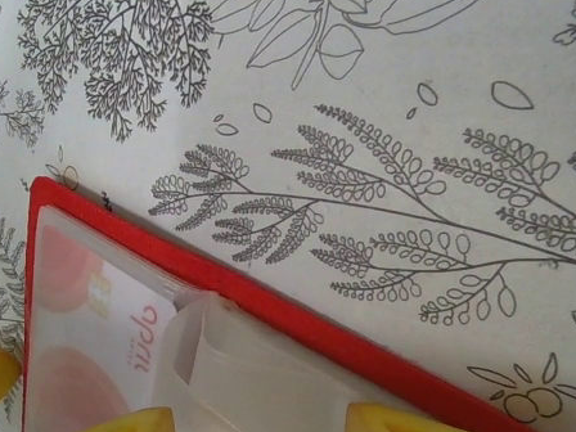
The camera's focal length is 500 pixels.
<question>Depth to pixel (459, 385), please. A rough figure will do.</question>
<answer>Approximately 4 inches</answer>
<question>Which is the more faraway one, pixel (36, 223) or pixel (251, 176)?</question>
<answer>Pixel (36, 223)</answer>
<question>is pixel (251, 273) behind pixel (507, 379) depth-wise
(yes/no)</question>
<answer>Yes</answer>
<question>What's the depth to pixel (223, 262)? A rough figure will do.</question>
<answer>Approximately 5 inches</answer>
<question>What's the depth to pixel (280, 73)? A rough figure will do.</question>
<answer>Approximately 4 inches</answer>
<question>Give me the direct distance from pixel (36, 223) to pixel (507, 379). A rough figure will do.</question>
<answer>Approximately 5 inches</answer>
